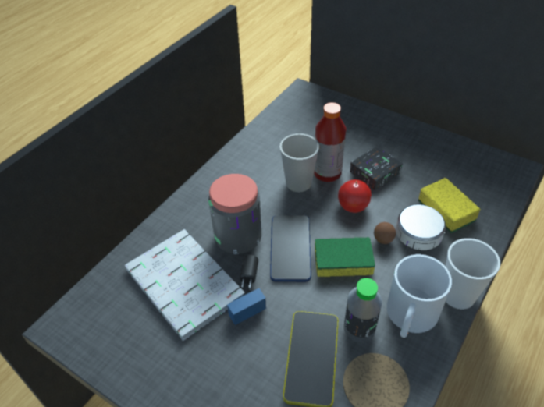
### how far is it the mug at pixel (421, 284) to the sponge at pixel (344, 256)
1: 6.2 cm 2: 13.4 cm 3: 2.9 cm
2

### Please report the distance between the lens and the sponge at pixel (344, 256).
1: 92.5 cm 2: 46.7 cm
1

### How far into the scene is the point at (359, 305), counting from the camera?
1: 78.4 cm 2: 131.6 cm 3: 370.9 cm 4: 221.0 cm
1

### Measure how far the jar at pixel (235, 213) and the book at pixel (184, 283) are from each other.
1: 53.7 cm 2: 14.9 cm 3: 101.8 cm 4: 28.3 cm
2

### How much distance separates the camera from the jar at pixel (235, 213)?
1: 41.3 cm 2: 88.8 cm 3: 411.5 cm 4: 191.2 cm
2

### What is the distance between the camera and the point at (218, 223)?
1: 166.9 cm 2: 557.8 cm 3: 91.3 cm 4: 305.1 cm
3

### Between the point at (369, 122) and the point at (359, 305), how far is it?
1: 230.5 cm 2: 55.1 cm 3: 112.7 cm
2

### What depth would a depth sensor at the camera report for the mug at pixel (421, 284)?
1: 182.3 cm 2: 89.3 cm
2

